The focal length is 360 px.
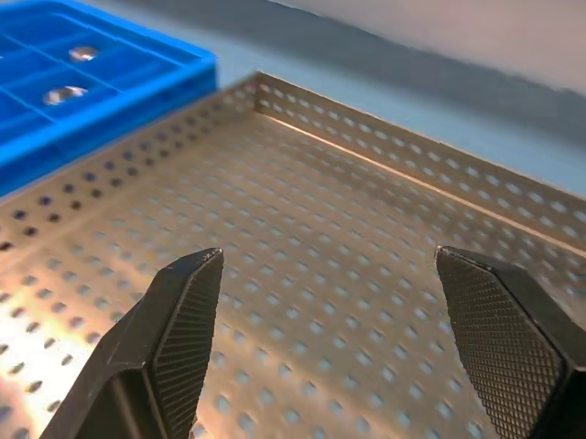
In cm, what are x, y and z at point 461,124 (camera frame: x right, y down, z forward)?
(18.3, -10.4, 38.0)

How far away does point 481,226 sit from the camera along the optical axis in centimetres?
27.2

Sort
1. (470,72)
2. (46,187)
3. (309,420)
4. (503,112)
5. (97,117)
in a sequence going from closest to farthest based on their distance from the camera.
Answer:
(309,420) → (46,187) → (97,117) → (503,112) → (470,72)

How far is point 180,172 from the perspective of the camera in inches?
11.52

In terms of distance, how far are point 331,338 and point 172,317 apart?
15.2 centimetres

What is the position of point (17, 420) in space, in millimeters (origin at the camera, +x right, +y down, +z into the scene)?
(-124, 90, 163)

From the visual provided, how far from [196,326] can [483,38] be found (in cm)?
51.3

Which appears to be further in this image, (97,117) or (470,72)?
(470,72)

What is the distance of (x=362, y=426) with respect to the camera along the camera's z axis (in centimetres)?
17.2

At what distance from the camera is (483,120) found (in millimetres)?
390

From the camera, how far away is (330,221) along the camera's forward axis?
26.7 centimetres

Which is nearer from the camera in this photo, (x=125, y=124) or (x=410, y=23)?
(x=125, y=124)

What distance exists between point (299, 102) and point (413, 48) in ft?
0.88

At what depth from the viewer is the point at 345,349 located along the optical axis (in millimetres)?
199

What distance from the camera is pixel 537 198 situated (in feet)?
0.84

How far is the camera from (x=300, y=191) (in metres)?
0.29

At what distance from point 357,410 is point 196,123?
24.4 cm

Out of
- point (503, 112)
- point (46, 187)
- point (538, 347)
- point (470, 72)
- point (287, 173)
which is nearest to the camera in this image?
point (538, 347)

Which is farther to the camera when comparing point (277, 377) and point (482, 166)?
point (482, 166)

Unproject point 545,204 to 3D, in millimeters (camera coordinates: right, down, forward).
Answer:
(184, -13, 257)

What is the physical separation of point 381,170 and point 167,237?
18.4 cm

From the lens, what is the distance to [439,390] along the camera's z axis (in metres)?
0.19

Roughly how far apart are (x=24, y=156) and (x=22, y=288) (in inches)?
3.18
